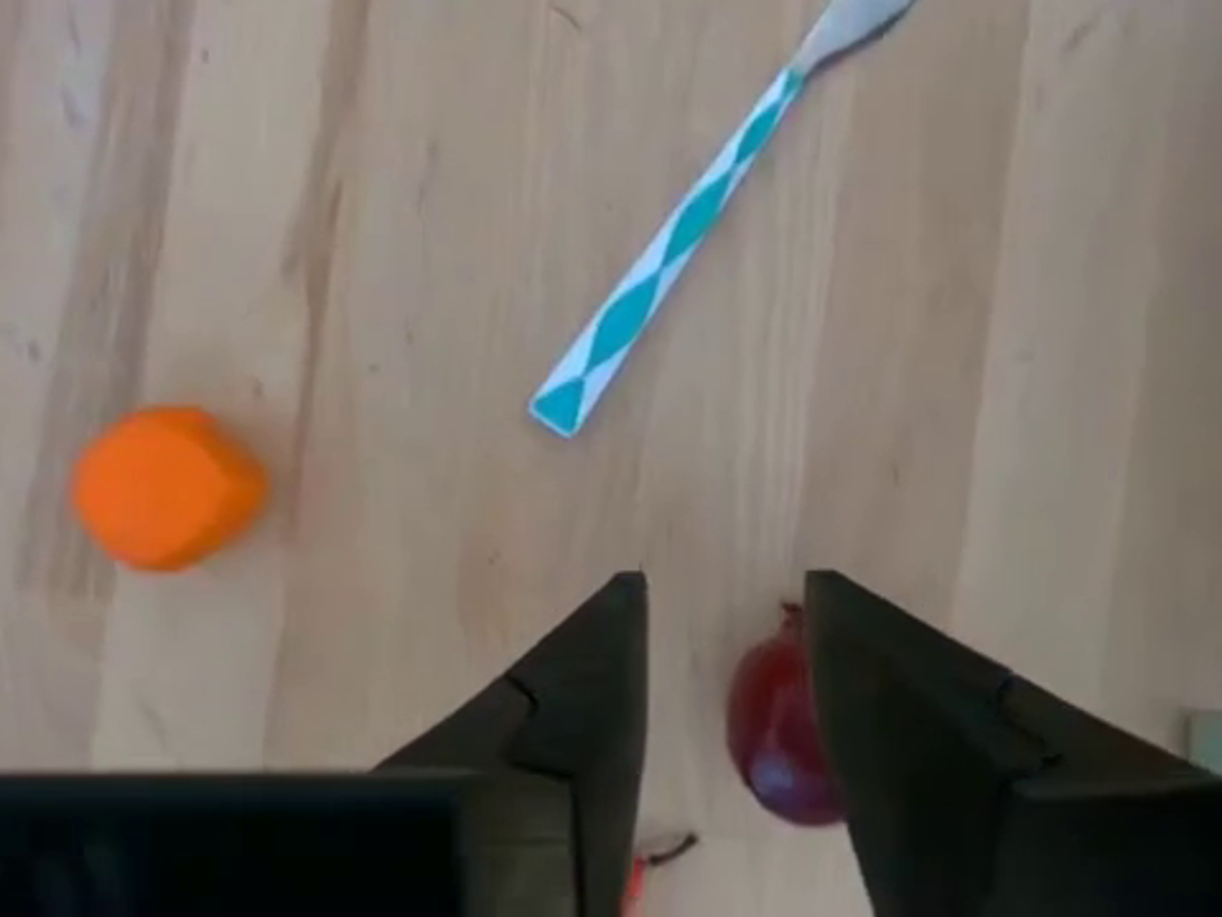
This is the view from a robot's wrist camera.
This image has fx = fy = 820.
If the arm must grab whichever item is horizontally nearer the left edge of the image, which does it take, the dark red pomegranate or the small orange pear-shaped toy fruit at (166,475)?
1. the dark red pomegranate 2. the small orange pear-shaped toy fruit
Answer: 2
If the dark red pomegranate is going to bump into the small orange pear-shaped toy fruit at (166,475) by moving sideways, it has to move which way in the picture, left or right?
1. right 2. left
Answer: 2
